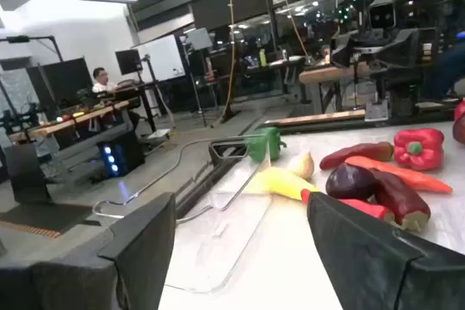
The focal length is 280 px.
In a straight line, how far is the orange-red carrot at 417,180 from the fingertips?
approximately 398 millimeters

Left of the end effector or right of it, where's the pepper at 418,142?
right

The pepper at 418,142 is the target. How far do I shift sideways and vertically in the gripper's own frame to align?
306 millimeters right and 70 millimeters down

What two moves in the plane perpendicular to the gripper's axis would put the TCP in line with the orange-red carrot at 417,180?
276 millimeters right and 110 millimeters down

